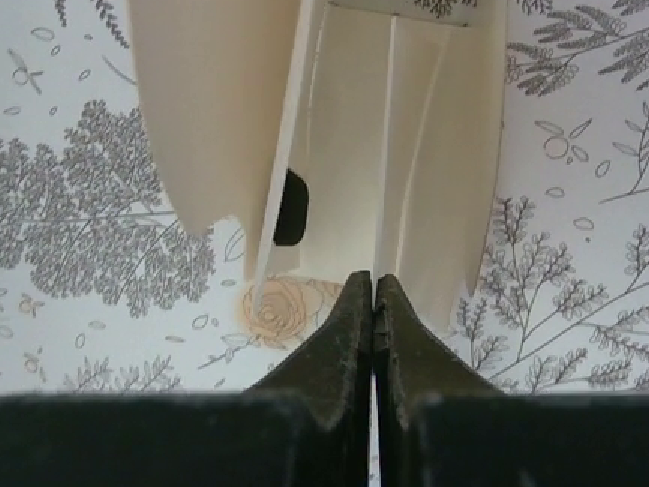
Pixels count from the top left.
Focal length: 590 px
The camera sees the surface at [568, 66] at a depth of 19.2 centimeters.
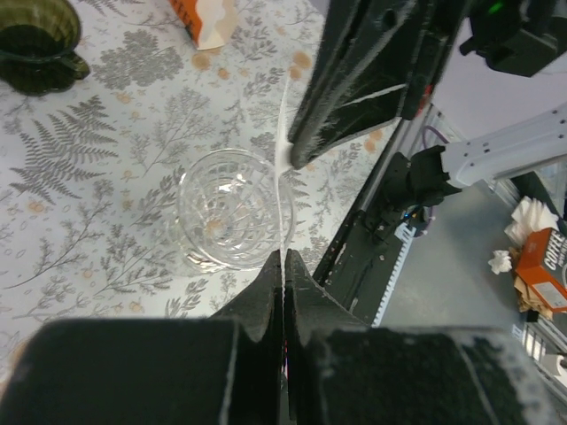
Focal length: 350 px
The camera sees the surface at [114, 36] at a depth of 49.3 centimeters.
